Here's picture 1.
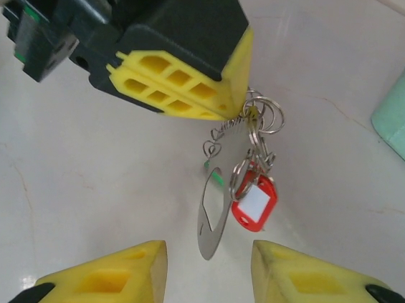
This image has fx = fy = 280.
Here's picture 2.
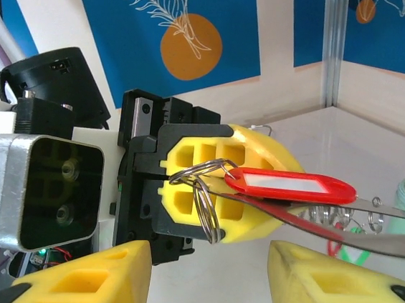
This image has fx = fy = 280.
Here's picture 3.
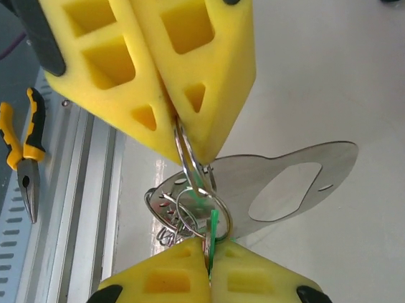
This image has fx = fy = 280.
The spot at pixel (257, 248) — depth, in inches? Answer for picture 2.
17.1 in
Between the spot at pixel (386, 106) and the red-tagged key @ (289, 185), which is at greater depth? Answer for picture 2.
The spot at pixel (386, 106)
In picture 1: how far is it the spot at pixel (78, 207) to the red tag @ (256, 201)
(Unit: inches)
7.4 in
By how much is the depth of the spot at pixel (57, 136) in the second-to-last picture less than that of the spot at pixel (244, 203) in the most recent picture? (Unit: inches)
4.8 in
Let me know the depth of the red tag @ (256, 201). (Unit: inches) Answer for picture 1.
5.0 in
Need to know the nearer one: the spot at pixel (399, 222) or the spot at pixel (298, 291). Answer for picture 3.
The spot at pixel (298, 291)
